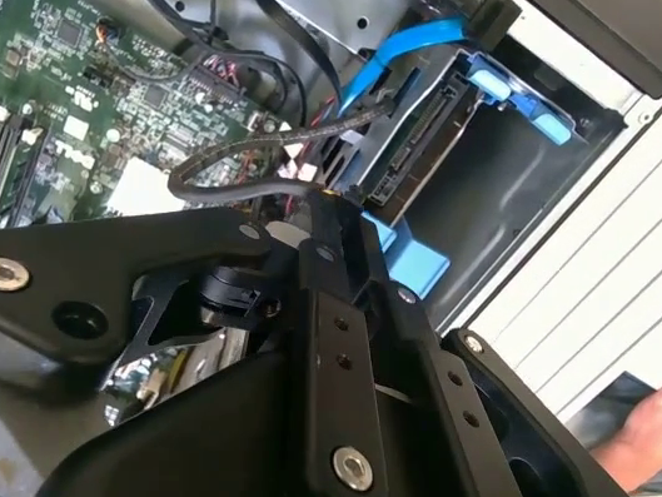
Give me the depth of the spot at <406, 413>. 9.1 centimeters.
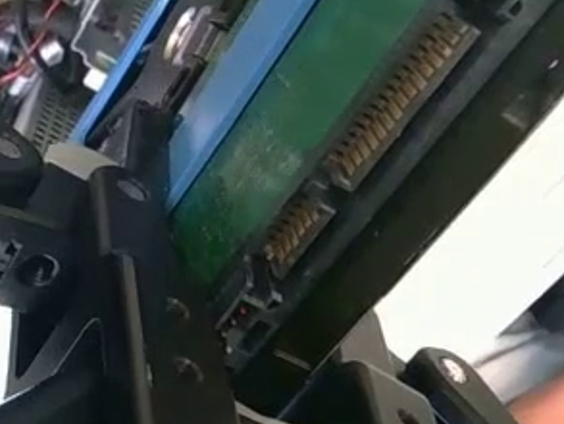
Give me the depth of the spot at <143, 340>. 8.2 centimeters.
